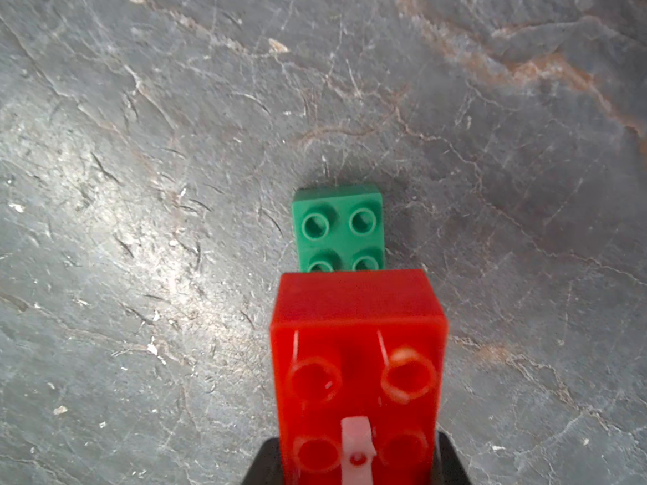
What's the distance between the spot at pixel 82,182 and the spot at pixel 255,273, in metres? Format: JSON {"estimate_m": 0.072}
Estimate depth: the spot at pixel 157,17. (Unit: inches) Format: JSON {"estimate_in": 5.2}
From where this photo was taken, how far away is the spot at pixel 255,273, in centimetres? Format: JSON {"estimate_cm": 15.8}
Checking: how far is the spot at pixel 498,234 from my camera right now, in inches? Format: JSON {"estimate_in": 6.0}
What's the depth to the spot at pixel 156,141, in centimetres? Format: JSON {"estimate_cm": 14.3}
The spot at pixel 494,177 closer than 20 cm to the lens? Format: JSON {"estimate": true}
